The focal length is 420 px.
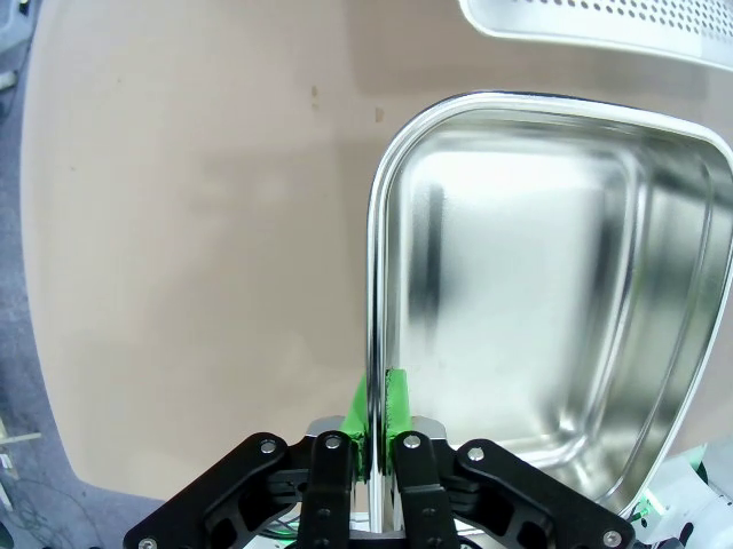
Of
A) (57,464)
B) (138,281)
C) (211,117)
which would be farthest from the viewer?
(57,464)

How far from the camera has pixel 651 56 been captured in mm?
335

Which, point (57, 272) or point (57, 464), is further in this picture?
point (57, 464)

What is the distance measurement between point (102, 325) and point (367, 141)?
0.31 m

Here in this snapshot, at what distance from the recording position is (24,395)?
1.20 meters

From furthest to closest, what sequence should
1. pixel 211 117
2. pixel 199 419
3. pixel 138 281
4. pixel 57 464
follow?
pixel 57 464 → pixel 199 419 → pixel 138 281 → pixel 211 117

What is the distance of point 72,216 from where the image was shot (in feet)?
1.08

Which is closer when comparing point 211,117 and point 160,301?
point 211,117

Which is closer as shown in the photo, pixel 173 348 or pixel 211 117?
pixel 211 117

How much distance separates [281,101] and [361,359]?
0.791 feet

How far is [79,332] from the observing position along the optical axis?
351 millimetres

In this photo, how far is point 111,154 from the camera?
32.1 centimetres

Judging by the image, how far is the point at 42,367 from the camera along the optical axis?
0.35 m

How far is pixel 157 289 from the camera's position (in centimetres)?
35.0

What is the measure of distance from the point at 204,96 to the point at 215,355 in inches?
9.26

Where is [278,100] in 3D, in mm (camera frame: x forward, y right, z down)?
(326, -75, -153)

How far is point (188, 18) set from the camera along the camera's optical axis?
302mm

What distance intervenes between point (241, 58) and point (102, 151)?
0.509 feet

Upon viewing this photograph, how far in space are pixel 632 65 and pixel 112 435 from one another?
0.69 m

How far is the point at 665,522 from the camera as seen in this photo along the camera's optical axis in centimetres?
53.6

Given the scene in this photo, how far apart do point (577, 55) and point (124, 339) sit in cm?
52.9

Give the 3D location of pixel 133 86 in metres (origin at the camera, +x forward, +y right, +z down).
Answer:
(0.310, -0.215, -0.178)

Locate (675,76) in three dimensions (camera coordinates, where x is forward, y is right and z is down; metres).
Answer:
(0.342, 0.358, -0.237)
